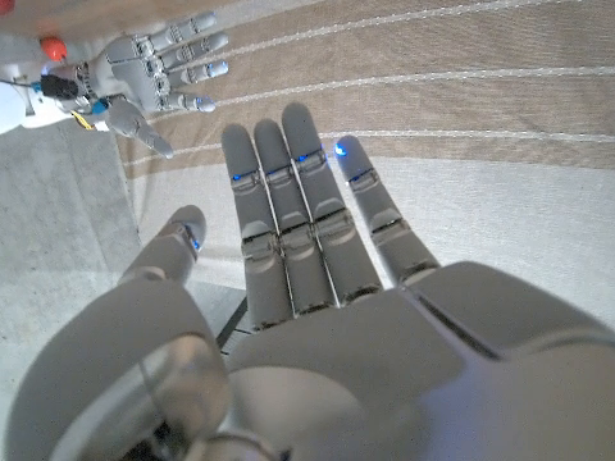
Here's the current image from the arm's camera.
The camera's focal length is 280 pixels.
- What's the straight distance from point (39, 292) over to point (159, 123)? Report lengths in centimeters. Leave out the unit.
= 63.2
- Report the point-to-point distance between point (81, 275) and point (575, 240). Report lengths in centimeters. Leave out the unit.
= 139.7
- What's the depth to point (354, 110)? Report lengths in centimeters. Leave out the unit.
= 73.8
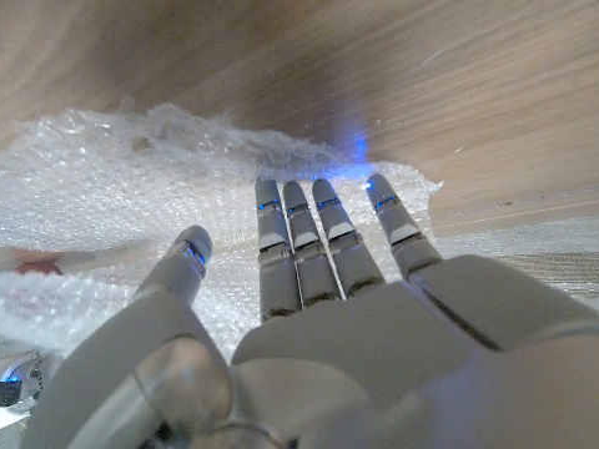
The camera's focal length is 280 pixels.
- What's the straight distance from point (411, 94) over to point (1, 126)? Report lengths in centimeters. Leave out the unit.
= 15.6
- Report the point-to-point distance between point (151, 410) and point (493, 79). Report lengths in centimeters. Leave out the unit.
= 14.4
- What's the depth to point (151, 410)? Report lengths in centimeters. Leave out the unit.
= 4.4
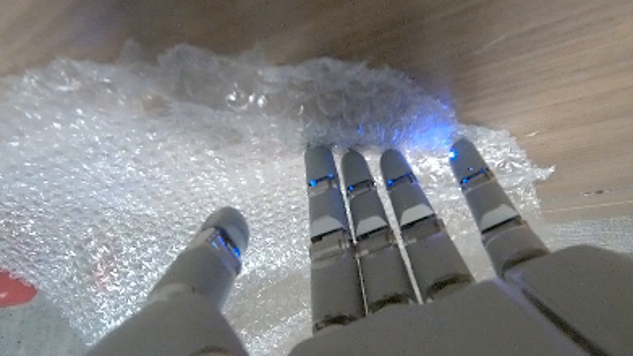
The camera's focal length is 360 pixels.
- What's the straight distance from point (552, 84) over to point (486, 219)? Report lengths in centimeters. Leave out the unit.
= 4.3
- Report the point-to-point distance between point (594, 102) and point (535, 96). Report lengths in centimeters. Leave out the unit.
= 2.5
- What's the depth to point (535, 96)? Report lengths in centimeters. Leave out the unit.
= 11.7
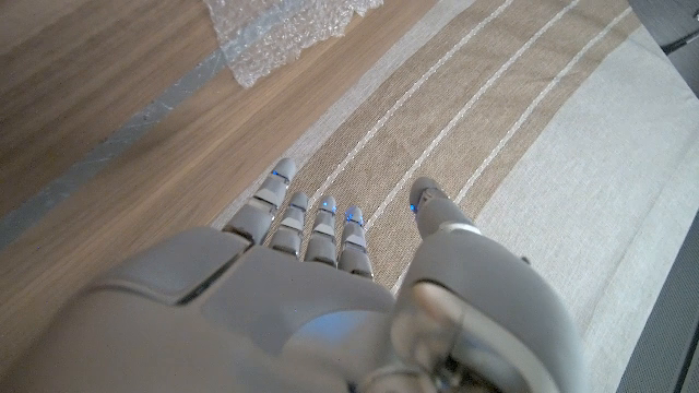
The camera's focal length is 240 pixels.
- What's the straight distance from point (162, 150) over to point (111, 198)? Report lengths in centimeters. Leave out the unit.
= 5.4
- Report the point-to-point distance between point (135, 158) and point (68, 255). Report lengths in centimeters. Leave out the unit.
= 10.2
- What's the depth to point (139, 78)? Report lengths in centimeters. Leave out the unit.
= 16.2
